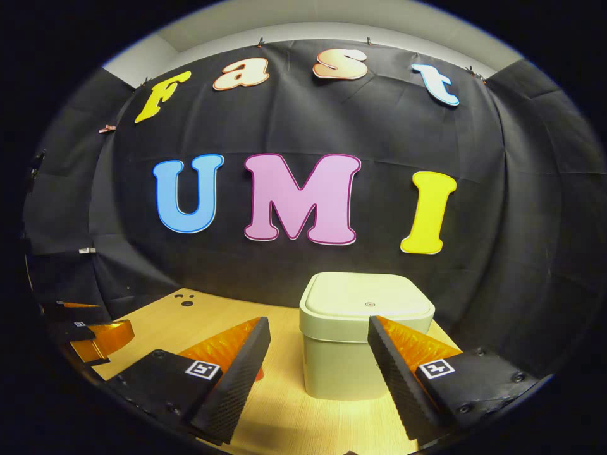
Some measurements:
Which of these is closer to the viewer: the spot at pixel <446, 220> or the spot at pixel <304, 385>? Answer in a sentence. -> The nearer one is the spot at pixel <304, 385>.
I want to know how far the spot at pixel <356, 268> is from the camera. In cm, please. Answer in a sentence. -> The camera is 63.0 cm from the spot at pixel <356, 268>.
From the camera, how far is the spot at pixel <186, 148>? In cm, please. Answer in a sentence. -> The depth is 58.4 cm.
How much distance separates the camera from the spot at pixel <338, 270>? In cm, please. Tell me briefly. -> Estimated at 64.2 cm.
